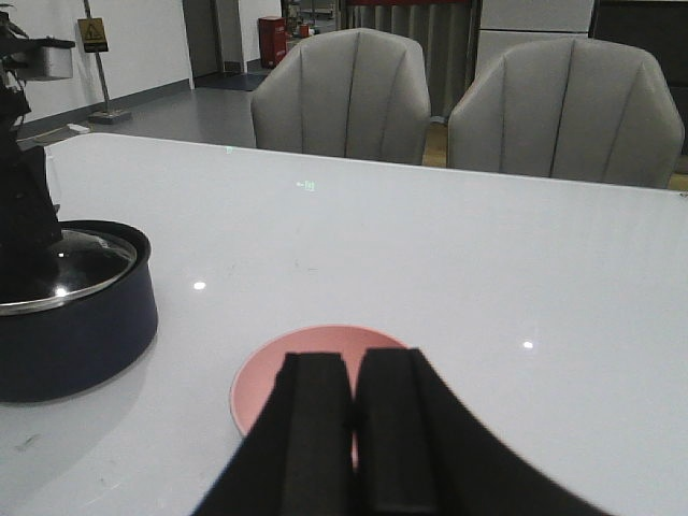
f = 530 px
fingertip-to-pink bowl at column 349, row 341 distance:
293 millimeters
forward gap from the fingertips along the tool axis to the lid:
301 millimeters
lateral correction for the lid:
left: 198 millimeters
